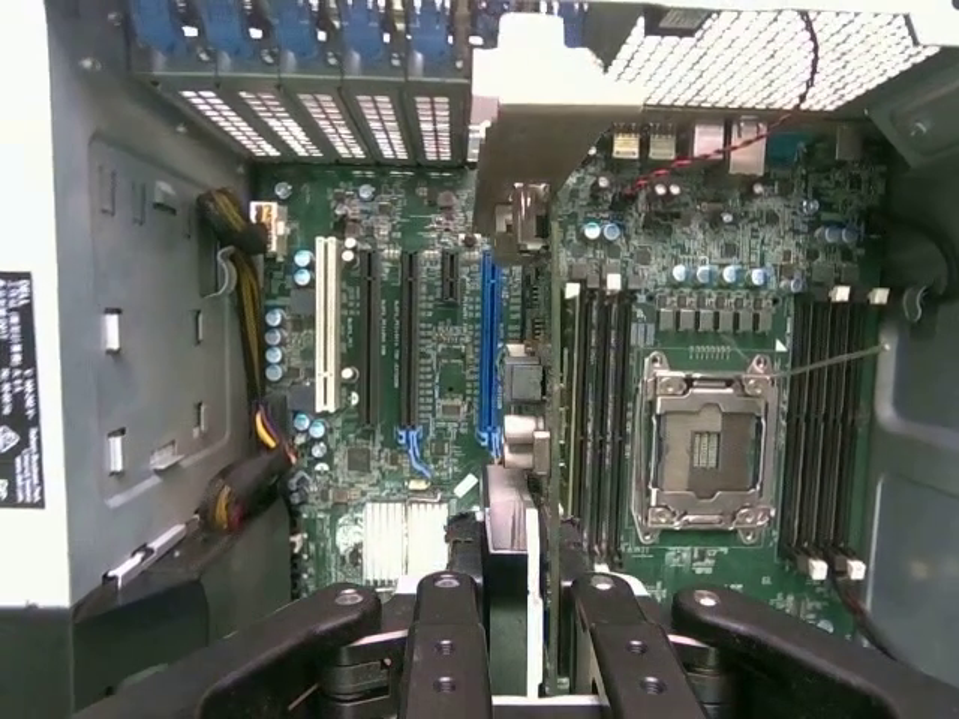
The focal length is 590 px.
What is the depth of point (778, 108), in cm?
26.1
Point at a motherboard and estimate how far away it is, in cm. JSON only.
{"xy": [705, 280], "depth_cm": 29.7}
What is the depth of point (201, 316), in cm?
24.7
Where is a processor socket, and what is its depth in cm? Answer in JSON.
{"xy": [705, 441], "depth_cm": 31.0}
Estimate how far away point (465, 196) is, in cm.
29.9
